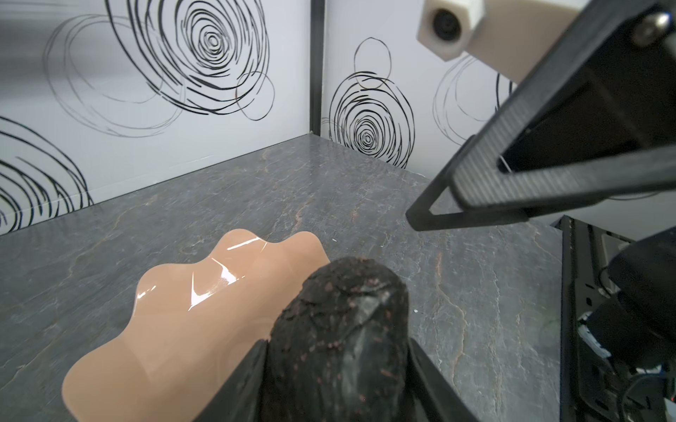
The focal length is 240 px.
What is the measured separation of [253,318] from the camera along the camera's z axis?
0.282 meters

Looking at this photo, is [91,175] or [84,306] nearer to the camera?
[84,306]

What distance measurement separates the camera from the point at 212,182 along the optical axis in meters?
0.521

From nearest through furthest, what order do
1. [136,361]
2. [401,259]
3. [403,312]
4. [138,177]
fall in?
[403,312]
[136,361]
[401,259]
[138,177]

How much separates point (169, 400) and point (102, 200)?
46.6 cm

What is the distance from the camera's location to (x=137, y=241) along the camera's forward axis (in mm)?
376

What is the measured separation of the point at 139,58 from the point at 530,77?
62.2 cm

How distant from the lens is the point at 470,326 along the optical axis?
0.302 m

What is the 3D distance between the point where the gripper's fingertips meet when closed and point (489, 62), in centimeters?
17.2

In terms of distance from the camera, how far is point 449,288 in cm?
34.6

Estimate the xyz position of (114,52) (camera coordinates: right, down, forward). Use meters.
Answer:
(-0.396, -0.273, 0.421)

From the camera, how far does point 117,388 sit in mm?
193

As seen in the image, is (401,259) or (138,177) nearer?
(401,259)

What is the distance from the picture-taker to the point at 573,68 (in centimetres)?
7.2

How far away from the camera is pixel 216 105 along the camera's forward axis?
58.1 centimetres

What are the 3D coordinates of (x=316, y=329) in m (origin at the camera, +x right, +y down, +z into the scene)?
(-0.006, 0.033, 0.072)

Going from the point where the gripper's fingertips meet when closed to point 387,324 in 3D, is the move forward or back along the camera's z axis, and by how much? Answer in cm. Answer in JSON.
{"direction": "back", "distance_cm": 2.0}

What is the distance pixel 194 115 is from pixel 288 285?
18.77 inches

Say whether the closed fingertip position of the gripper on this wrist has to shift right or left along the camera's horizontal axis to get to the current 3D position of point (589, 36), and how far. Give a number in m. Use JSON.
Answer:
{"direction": "right", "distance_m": 0.076}

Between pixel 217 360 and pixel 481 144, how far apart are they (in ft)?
0.956

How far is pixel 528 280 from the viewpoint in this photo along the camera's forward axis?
0.369 m

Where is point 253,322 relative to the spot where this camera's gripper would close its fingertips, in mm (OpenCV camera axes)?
(-97, 68, 184)

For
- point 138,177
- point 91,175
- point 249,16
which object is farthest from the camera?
point 249,16

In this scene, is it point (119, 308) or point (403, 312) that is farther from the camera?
point (119, 308)

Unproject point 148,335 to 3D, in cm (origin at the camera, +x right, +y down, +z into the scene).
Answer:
(-18.4, 11.1, 23.1)

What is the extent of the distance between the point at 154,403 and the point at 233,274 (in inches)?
5.16

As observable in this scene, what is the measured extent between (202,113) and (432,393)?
0.666m
